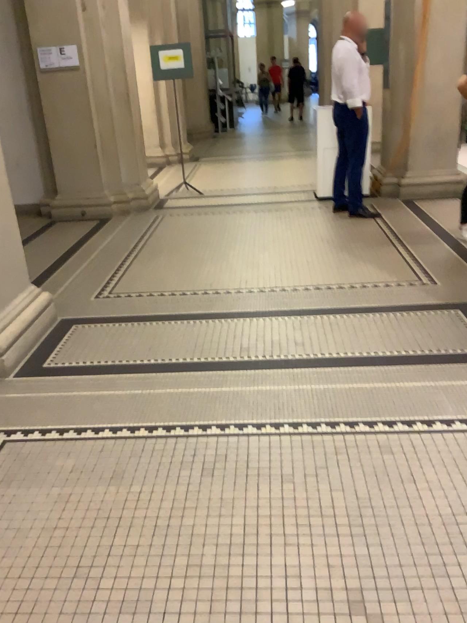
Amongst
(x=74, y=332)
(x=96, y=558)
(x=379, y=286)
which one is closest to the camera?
(x=96, y=558)

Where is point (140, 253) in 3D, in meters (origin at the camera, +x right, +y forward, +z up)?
(-0.77, 4.82, 0.48)

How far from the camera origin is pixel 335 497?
82.0 inches

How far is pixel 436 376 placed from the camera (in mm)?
2782

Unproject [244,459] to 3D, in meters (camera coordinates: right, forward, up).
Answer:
(0.04, 2.31, -0.58)

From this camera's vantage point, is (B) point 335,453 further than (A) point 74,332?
No

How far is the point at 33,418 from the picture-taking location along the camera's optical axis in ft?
8.80

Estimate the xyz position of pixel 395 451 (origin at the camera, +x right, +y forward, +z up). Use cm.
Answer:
(63, 227, -54)

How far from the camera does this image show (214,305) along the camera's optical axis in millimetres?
3781

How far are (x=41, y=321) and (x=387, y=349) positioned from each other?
81.1 inches

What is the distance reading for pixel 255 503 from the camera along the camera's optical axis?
6.84ft

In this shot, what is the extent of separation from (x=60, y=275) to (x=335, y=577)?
3.29 m

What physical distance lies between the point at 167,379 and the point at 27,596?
131 cm

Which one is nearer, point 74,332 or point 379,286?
point 74,332

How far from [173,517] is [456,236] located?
3.57 m

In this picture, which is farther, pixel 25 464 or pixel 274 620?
pixel 25 464

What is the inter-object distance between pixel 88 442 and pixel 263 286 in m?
1.90

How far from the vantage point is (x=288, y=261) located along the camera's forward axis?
14.7 feet

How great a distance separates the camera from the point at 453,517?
1952 millimetres

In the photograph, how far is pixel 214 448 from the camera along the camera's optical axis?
2.37 meters

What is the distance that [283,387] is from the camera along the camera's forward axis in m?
2.79

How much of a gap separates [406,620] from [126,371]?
1.85m

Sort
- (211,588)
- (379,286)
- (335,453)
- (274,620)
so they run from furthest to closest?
(379,286), (335,453), (211,588), (274,620)
